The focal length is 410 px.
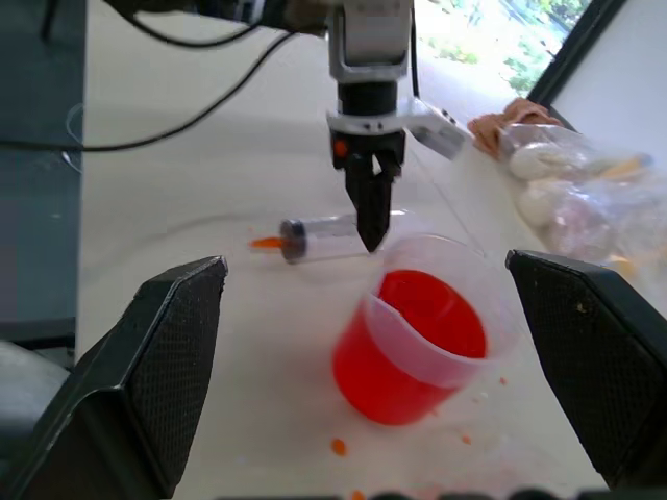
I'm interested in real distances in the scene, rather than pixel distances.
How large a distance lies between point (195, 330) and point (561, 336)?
0.231ft

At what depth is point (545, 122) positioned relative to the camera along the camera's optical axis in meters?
0.617

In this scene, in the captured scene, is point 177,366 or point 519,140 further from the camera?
point 519,140

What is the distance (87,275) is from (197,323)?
10.19 inches

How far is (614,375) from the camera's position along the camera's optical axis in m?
0.065

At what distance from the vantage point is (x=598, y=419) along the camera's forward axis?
69mm

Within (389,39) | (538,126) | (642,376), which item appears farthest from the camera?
(538,126)

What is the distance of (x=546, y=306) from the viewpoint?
0.280 ft

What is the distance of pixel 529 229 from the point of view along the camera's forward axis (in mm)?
543

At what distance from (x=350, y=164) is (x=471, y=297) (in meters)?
0.122

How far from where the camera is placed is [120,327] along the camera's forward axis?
0.066 metres

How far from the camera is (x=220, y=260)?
0.098m

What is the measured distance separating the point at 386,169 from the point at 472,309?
4.43 inches

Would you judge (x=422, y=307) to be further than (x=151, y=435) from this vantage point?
Yes

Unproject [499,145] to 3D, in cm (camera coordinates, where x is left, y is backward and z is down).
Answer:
(-25.1, -59.9, -14.9)

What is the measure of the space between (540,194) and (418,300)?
0.338 meters

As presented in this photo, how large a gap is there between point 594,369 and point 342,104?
0.248m

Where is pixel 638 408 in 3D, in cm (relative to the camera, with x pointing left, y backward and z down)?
(-4.6, -6.1, 2.4)

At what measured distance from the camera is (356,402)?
0.278 m

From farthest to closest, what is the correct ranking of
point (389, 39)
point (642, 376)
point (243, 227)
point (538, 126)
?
point (538, 126) → point (243, 227) → point (389, 39) → point (642, 376)

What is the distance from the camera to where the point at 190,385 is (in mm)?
74

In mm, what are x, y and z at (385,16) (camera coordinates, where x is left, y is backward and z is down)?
(-34, -238, -133)

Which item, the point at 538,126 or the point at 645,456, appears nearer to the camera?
the point at 645,456
